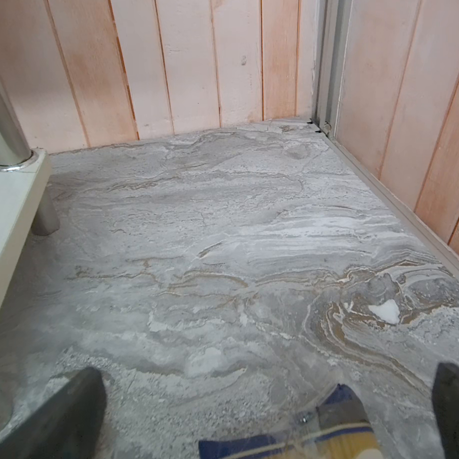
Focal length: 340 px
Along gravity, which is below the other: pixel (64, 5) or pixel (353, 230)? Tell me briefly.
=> Pixel (353, 230) is lower.
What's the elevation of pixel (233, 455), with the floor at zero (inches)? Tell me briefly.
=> Its height is 0.7 in.
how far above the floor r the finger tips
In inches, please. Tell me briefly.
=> The drop is 4.3 in.
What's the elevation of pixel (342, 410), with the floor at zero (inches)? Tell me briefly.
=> Its height is 0.9 in.
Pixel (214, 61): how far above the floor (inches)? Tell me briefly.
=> It's 2.9 in up.
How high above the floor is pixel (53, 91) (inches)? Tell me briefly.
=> It's 2.2 in up.
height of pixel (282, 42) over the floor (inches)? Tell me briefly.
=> Its height is 3.5 in.
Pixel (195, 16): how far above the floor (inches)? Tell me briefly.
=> It's 5.0 in up.
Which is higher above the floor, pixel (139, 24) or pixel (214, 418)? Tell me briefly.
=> Pixel (139, 24) is higher.
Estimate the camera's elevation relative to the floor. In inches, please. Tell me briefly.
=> It's 8.1 in up.
